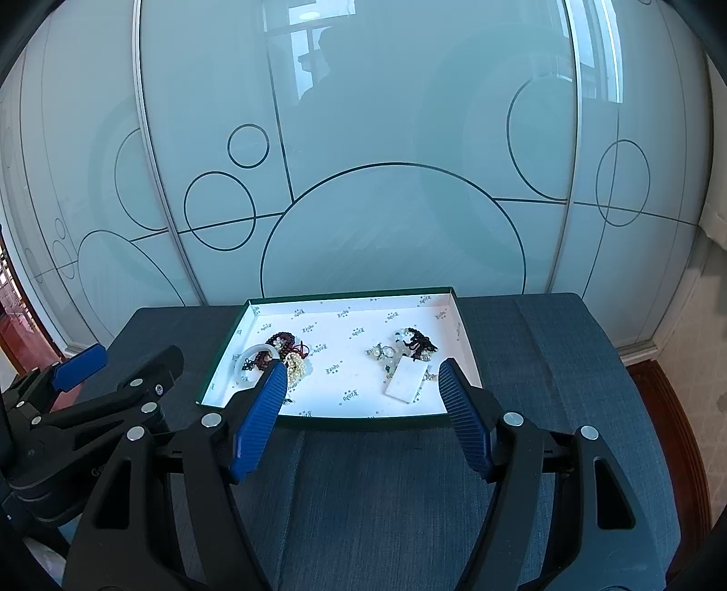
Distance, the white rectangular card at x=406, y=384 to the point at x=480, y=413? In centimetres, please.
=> 24.4 centimetres or so.
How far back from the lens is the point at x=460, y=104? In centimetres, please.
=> 30.4 centimetres, roughly.
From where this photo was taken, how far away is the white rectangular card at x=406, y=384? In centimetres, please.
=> Somewhere near 31.2 centimetres.
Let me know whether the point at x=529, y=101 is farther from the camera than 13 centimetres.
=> yes
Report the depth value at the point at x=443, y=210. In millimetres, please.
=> Estimated at 404 millimetres.
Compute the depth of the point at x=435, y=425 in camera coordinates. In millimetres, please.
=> Around 262 millimetres.
